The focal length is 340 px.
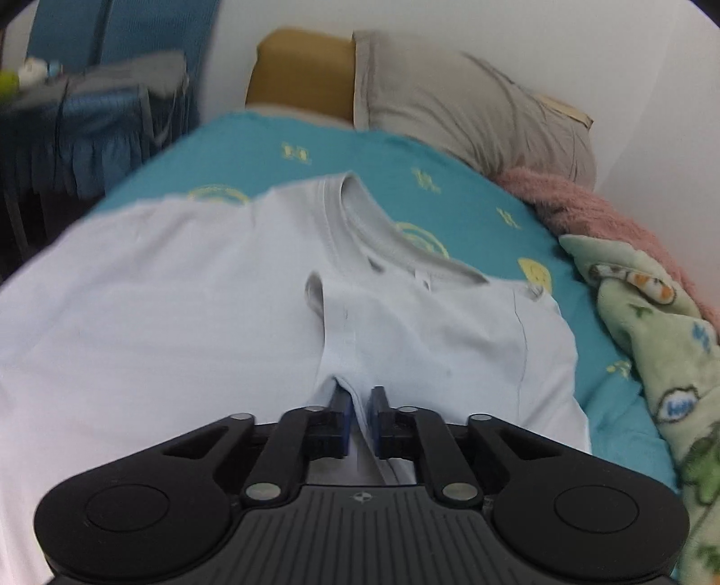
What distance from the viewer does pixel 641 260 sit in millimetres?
387

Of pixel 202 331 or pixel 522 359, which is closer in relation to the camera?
pixel 202 331

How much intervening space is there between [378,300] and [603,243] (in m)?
0.457

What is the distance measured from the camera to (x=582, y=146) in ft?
2.210

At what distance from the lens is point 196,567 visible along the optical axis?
0.036 m

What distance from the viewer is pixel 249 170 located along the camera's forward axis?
35.3 centimetres

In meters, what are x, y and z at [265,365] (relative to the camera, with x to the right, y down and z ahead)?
(-0.057, 0.030, 0.189)

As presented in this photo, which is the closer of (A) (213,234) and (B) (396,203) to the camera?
(A) (213,234)

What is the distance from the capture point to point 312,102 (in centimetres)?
64.0

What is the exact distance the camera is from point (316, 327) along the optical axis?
0.219m

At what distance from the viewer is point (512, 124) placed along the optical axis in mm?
606

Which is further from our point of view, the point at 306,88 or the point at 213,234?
the point at 306,88

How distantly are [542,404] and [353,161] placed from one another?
0.398 meters

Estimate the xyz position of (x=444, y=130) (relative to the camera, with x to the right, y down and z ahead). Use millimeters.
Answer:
(161, -367, 585)

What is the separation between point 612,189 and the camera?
79.9 cm

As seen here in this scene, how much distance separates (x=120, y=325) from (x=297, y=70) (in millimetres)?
701

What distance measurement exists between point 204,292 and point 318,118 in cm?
54.8
